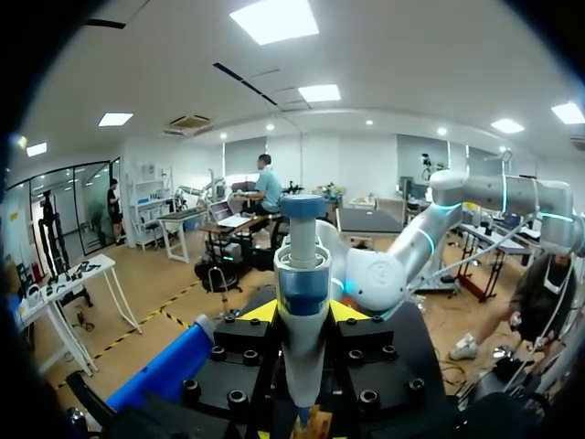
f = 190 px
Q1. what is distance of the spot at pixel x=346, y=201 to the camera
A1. ~509.6cm

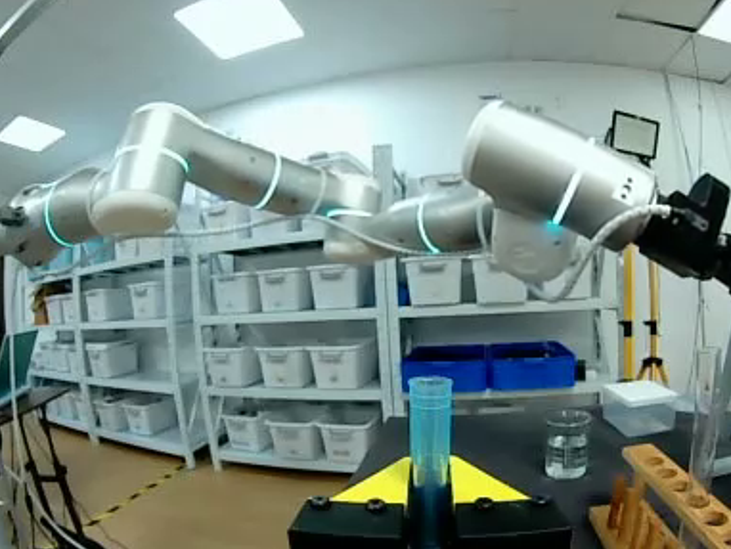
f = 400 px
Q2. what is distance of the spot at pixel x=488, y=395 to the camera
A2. ~177.9cm

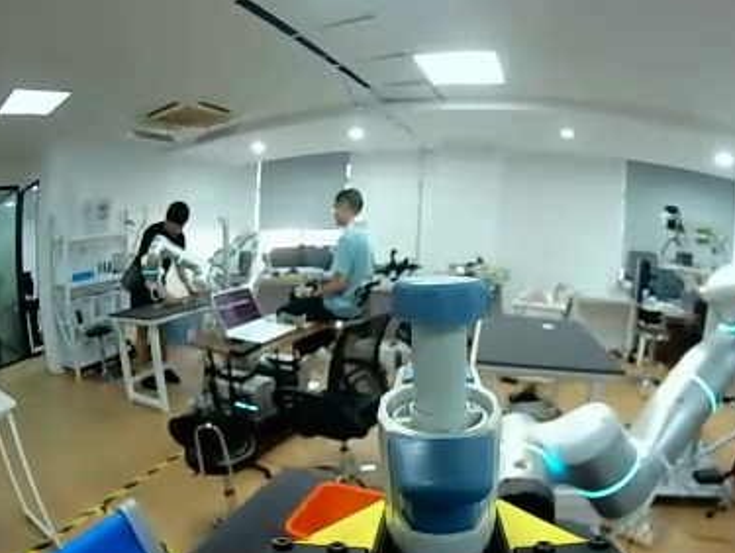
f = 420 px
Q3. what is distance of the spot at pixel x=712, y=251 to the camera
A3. ~174.6cm

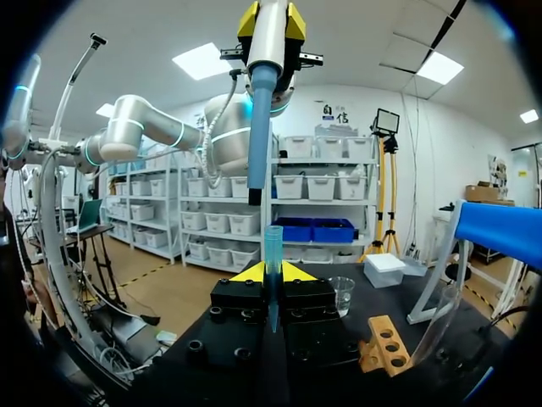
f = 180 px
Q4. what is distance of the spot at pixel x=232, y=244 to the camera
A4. ~223.2cm

